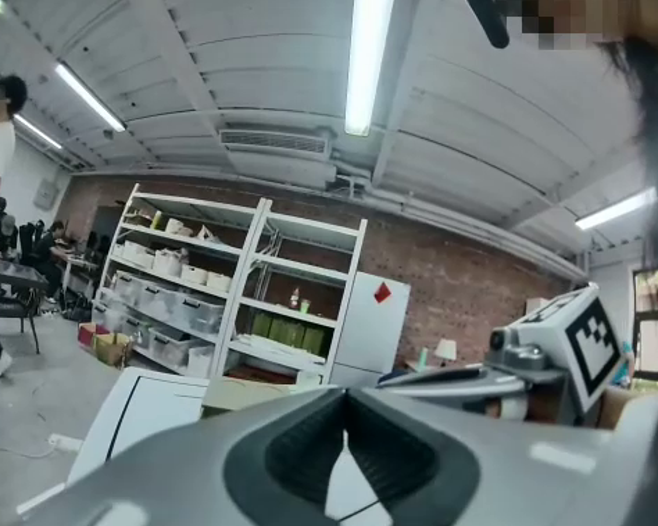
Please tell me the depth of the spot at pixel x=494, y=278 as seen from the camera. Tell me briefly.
About 2.45 meters from the camera.
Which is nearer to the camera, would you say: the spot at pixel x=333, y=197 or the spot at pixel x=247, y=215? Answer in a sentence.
It looks like the spot at pixel x=247, y=215 is nearer.
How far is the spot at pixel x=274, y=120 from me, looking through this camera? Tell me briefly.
Around 2.09 meters.
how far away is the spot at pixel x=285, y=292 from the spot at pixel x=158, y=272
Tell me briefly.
Best guess: 1.44 meters.
